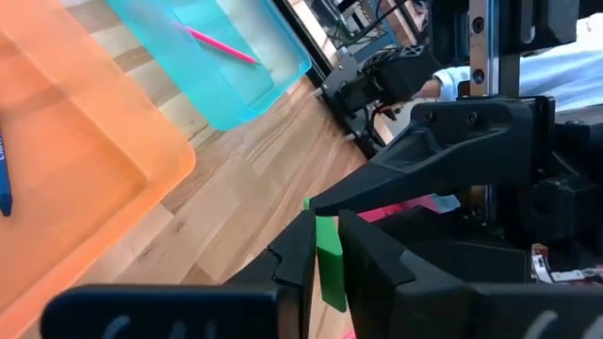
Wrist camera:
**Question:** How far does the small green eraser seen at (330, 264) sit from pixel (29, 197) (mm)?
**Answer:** 241 millimetres

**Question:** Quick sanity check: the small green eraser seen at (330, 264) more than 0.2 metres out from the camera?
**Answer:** no

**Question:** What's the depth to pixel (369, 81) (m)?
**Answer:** 0.547 metres

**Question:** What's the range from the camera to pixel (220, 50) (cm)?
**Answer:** 41.6 centimetres

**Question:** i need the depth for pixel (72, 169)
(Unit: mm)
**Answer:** 242 millimetres

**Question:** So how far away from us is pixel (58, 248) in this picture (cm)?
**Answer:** 22.0 centimetres

